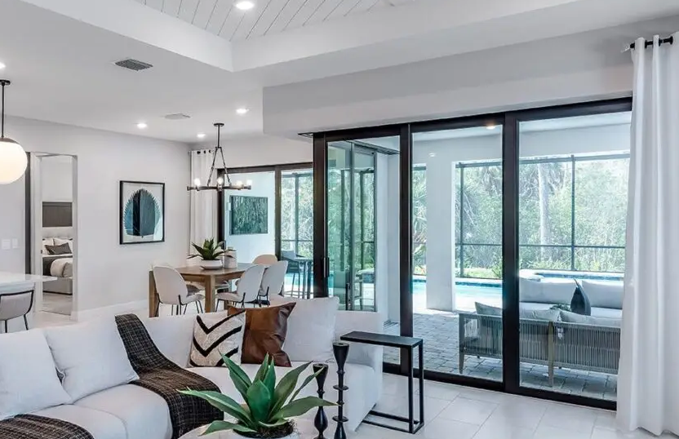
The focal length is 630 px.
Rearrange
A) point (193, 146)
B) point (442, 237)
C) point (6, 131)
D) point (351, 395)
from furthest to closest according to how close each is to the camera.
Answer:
1. point (193, 146)
2. point (6, 131)
3. point (442, 237)
4. point (351, 395)

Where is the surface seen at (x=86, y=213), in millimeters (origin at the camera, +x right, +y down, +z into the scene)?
(-3361, -95, 7964)

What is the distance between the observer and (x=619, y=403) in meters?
4.61

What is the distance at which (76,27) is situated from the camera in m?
3.85

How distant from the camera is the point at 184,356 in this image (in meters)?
4.02

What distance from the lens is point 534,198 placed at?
5314mm

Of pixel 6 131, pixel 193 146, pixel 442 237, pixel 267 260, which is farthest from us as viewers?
pixel 193 146

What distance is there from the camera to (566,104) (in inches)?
201

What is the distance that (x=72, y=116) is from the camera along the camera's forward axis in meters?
7.10

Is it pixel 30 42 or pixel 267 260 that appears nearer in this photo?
pixel 30 42

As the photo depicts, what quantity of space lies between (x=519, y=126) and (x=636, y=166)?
966 millimetres

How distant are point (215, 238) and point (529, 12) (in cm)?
647

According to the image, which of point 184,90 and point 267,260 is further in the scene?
point 267,260

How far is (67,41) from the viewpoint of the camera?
4113 mm

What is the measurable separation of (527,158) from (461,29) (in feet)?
4.18

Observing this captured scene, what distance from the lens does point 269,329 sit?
427cm

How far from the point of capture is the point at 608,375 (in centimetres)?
513

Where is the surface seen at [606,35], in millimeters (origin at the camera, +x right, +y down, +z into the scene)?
(1698, -1193, 4833)

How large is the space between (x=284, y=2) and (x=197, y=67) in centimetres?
103

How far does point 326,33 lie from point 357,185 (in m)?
1.58

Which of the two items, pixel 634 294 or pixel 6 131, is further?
pixel 6 131

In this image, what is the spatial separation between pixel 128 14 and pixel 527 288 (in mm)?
3605

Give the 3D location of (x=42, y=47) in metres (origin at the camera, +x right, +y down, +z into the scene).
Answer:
(-2.09, -1.22, 4.24)
